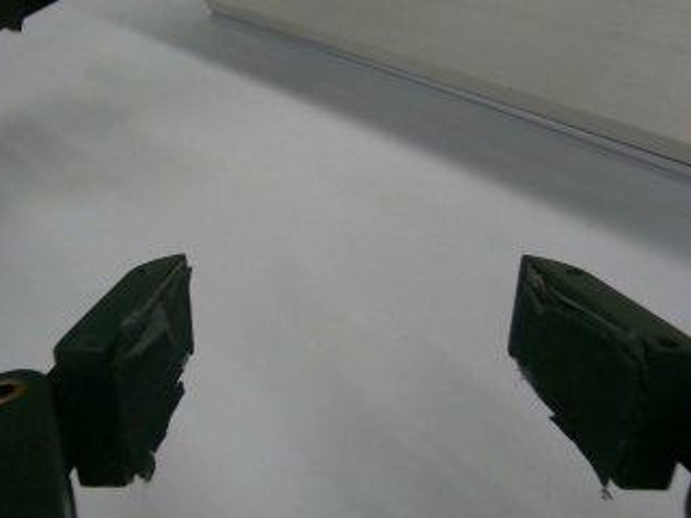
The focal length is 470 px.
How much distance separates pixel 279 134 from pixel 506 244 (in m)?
0.137

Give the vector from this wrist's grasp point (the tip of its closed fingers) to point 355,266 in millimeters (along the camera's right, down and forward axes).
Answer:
(3, -3, 93)

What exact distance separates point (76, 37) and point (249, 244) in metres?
0.283

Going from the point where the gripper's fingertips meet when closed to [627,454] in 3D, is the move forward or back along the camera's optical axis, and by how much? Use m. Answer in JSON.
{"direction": "back", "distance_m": 0.044}

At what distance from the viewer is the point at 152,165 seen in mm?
261

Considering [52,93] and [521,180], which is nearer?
[521,180]

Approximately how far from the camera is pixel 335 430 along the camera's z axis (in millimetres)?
165

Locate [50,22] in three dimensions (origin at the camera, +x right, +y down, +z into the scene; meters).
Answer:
(-0.254, -0.204, 0.385)

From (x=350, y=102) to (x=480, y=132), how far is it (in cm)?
7.6

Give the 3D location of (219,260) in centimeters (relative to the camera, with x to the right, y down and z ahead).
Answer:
(-5.9, 0.1, 21.6)

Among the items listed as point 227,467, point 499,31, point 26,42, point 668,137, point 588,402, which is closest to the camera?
point 588,402

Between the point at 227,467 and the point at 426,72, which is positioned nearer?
the point at 227,467

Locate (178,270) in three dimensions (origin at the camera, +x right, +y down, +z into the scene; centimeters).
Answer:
(-3.3, 0.2, 9.1)

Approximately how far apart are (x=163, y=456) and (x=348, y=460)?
67 mm

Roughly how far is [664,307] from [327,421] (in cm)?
12.9

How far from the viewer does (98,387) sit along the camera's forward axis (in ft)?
0.214

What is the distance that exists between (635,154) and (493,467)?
0.511ft

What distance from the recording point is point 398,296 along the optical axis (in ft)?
0.636

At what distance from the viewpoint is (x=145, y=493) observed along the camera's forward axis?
0.159m

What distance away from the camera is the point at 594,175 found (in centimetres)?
21.8

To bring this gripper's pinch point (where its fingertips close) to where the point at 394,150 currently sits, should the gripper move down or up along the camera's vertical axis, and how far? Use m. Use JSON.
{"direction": "up", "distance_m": 0.063}

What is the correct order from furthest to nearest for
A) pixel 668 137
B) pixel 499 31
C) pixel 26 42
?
pixel 26 42
pixel 499 31
pixel 668 137

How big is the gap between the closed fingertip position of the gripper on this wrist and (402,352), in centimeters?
7.6

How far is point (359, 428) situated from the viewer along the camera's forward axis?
0.542 ft

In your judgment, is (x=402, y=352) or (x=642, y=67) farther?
(x=642, y=67)

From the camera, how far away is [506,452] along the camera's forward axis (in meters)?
0.156

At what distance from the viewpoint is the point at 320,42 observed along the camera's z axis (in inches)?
11.76
